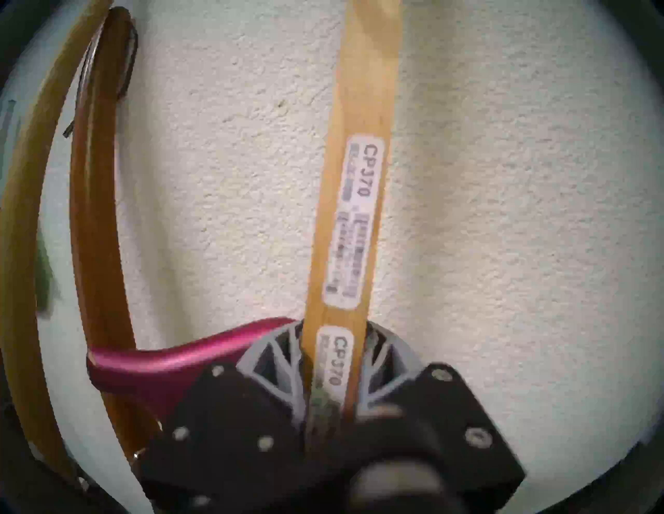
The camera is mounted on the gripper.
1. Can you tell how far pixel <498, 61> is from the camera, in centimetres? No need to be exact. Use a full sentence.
The z-distance from the camera to pixel <498, 61> is 10 centimetres.
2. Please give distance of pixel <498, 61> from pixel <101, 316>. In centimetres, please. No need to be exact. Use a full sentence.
Measured point to point, pixel <498, 61> and pixel <101, 316> are 25 centimetres apart.
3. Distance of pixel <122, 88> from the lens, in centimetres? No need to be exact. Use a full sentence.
Pixel <122, 88> is at a depth of 15 centimetres.
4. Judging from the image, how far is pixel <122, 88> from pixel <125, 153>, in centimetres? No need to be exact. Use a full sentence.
The straight-line distance between pixel <122, 88> and pixel <125, 153> is 5 centimetres.
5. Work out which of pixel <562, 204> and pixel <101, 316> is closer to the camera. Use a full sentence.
Of pixel <562, 204> and pixel <101, 316>, the lower depth value goes to pixel <562, 204>.
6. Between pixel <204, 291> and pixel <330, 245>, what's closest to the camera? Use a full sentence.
Of pixel <330, 245> and pixel <204, 291>, the one nearer the lens is pixel <330, 245>.
